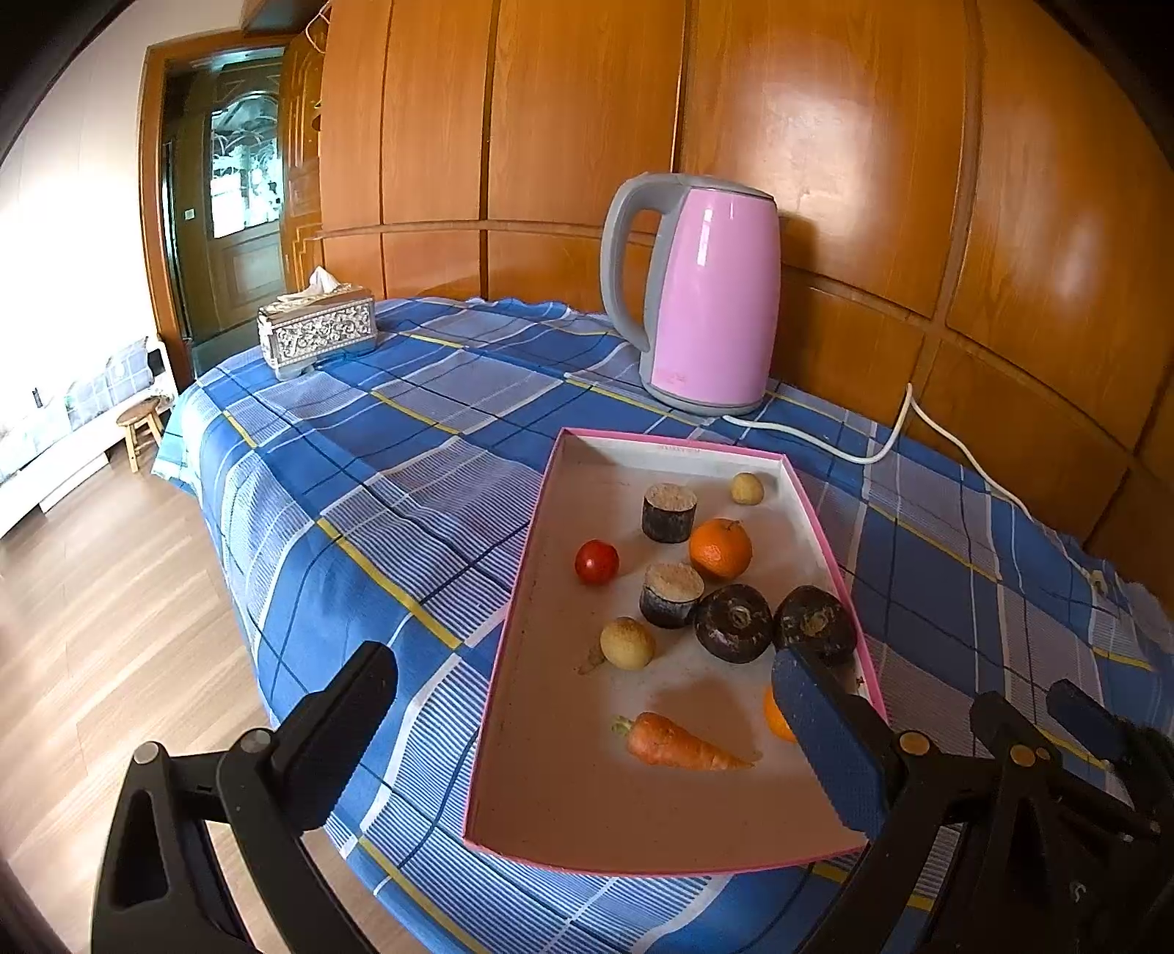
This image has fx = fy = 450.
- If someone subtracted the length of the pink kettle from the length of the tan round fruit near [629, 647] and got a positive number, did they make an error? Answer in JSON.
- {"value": "yes"}
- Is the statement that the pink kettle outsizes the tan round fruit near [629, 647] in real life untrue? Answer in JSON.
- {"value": "no"}
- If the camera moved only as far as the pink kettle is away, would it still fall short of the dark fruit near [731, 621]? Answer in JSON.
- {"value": "no"}
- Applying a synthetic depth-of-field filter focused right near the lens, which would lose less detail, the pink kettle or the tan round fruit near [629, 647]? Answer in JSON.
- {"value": "the tan round fruit"}
